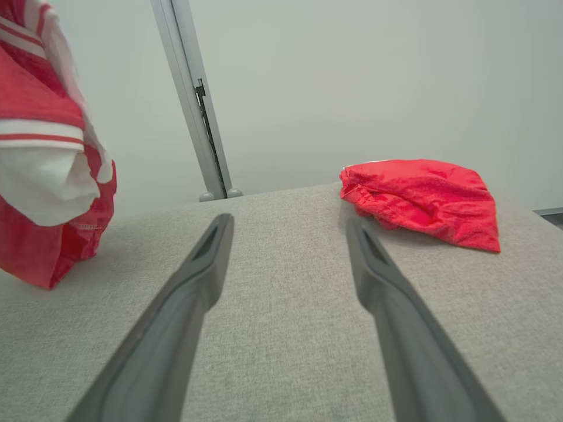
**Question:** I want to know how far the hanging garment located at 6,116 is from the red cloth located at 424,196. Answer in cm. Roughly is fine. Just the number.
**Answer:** 32

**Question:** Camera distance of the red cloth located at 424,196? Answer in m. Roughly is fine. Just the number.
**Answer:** 0.27

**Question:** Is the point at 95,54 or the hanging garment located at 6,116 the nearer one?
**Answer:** hanging garment located at 6,116

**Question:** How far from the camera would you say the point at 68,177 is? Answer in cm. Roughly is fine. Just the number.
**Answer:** 20

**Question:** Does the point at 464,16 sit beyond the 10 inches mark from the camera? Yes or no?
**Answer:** Yes

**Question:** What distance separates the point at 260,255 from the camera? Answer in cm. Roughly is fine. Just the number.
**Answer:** 28

